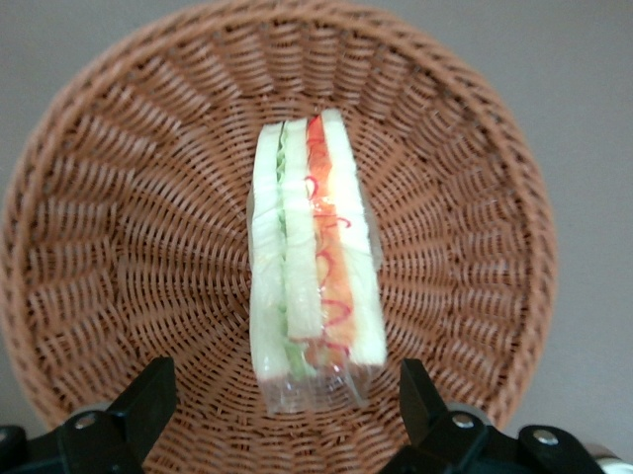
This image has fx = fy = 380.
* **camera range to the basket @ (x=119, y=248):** 0.23 m.
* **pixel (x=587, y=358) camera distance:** 0.29 m.
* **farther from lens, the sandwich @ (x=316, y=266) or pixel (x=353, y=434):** Pixel (x=353, y=434).
